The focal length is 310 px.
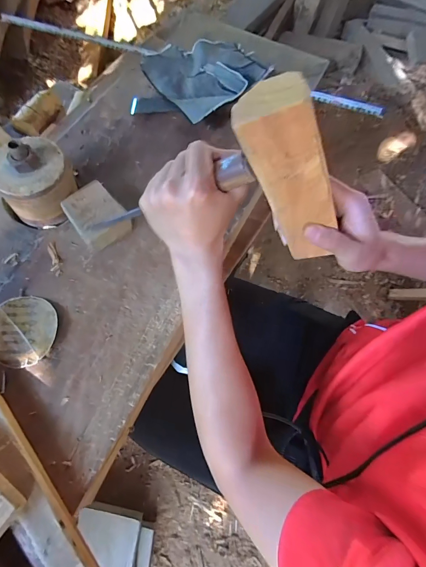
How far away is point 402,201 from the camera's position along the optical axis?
151.3 cm

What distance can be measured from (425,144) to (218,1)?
1342 millimetres

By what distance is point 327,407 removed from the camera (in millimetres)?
453

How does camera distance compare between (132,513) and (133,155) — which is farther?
(132,513)

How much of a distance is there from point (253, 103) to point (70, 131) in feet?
1.363

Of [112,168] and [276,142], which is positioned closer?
[276,142]

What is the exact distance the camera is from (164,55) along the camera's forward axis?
58.8 centimetres

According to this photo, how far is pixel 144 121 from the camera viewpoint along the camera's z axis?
20.78 inches

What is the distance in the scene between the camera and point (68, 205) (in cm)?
40.8

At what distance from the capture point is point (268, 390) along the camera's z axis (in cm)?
63.1

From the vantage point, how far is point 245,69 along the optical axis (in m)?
0.587

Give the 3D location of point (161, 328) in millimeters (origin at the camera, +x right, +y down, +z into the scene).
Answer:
(-73, 61, 398)

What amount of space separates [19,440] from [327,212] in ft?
1.318

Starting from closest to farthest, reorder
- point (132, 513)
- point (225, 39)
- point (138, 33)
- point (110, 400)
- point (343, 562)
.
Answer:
1. point (343, 562)
2. point (110, 400)
3. point (225, 39)
4. point (132, 513)
5. point (138, 33)

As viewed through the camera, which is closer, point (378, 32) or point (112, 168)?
point (112, 168)

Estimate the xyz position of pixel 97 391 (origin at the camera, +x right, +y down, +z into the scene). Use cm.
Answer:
(-14.5, 13.3, 35.6)

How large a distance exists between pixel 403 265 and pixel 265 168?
9.38 inches

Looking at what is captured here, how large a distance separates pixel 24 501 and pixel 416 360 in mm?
413

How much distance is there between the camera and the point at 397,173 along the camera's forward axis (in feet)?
5.283

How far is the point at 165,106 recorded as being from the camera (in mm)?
540

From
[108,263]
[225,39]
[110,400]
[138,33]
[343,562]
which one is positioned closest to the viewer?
[343,562]

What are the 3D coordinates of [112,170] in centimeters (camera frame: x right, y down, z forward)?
(-17.1, -18.5, 48.6)

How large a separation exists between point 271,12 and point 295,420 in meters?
2.182
